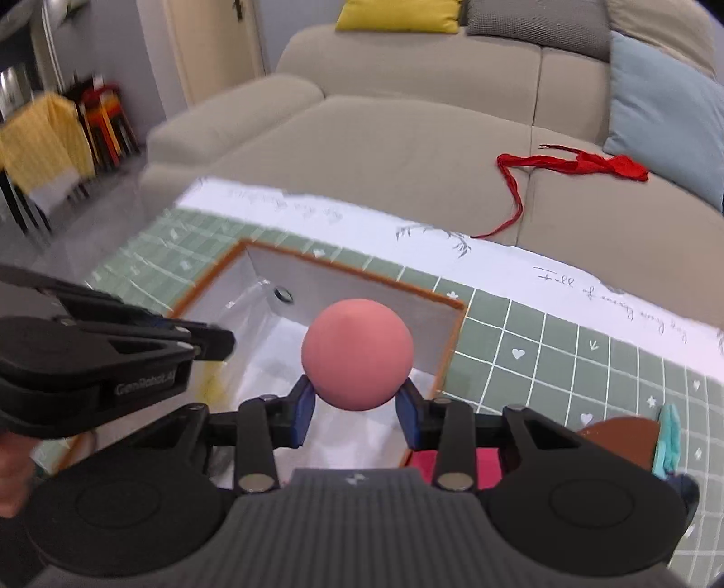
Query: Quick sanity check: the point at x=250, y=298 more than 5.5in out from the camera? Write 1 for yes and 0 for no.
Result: 1
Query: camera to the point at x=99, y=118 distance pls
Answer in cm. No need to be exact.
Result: 160cm
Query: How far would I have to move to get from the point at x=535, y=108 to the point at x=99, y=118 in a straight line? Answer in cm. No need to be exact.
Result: 261cm
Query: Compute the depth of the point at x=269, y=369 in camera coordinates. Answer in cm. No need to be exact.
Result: 35cm
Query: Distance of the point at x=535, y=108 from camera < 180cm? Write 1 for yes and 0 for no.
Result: 1
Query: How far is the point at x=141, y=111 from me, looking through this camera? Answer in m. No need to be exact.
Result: 1.79m
